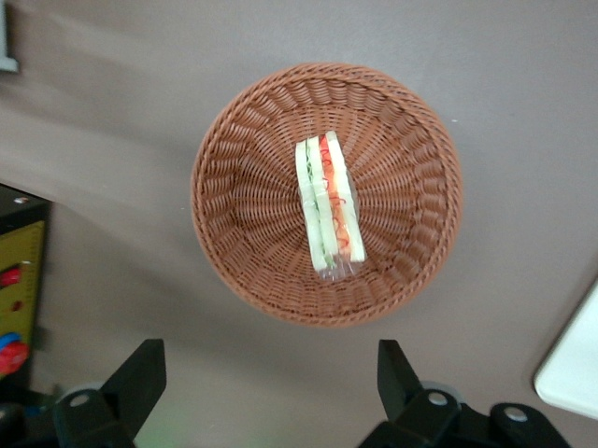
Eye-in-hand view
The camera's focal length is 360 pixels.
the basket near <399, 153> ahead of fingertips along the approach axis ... 26.7 centimetres.
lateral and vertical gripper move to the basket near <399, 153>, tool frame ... Right by 12.5 centimetres and up by 9.5 centimetres.
